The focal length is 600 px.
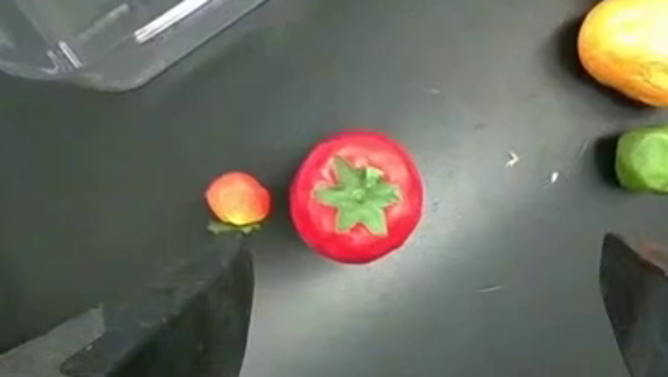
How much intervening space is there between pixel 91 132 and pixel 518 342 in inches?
10.98

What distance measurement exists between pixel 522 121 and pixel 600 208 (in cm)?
7.5

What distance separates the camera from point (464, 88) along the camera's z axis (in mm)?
363

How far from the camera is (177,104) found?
346mm

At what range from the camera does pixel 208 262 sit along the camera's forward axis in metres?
0.094

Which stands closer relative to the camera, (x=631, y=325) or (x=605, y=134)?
(x=631, y=325)

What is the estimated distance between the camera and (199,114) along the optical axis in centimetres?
34.7

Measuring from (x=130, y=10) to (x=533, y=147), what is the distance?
0.252 m

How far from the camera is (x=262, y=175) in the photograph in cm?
35.1

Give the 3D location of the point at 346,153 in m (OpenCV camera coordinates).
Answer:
(0.006, -0.018, 0.301)

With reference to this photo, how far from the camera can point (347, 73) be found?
0.355m

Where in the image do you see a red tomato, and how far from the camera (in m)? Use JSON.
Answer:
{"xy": [357, 199], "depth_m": 0.293}

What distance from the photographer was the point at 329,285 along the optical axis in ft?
1.165

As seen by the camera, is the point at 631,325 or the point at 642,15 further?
the point at 642,15

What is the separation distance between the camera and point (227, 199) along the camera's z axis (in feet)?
1.040

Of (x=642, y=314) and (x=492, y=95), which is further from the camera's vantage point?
(x=492, y=95)

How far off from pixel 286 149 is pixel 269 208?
40 mm

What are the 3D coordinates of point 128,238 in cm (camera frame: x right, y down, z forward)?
(-11.3, 2.7, 34.4)
